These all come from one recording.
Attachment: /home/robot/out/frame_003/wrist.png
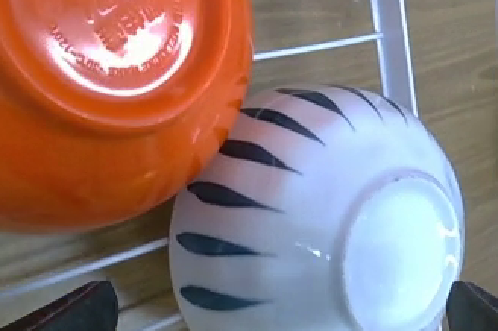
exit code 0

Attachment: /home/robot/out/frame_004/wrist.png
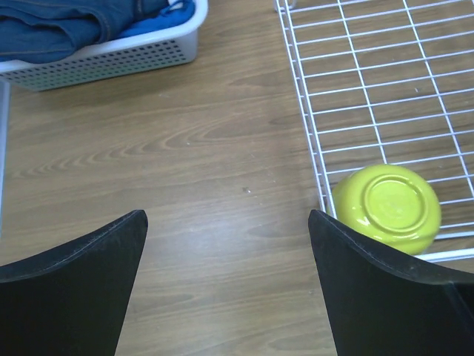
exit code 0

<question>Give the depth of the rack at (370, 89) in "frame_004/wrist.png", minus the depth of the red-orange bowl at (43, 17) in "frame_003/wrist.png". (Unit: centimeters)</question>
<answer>30.3</answer>
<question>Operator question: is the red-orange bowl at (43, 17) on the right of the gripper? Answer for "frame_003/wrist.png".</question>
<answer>no</answer>
